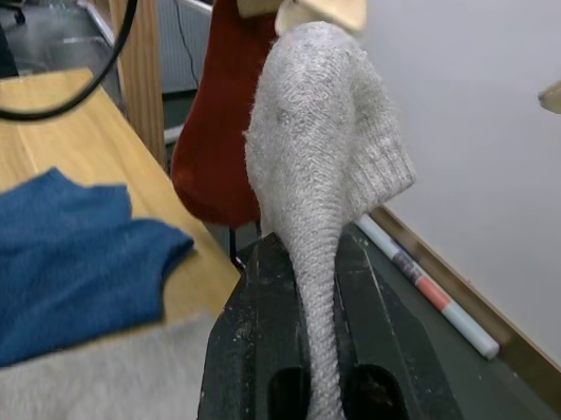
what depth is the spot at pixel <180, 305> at 274 mm
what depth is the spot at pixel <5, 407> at 210 mm
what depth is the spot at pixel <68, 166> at 373 mm
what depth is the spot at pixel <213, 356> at 62 mm
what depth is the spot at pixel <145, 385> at 225 mm
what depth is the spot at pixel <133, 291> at 270 mm
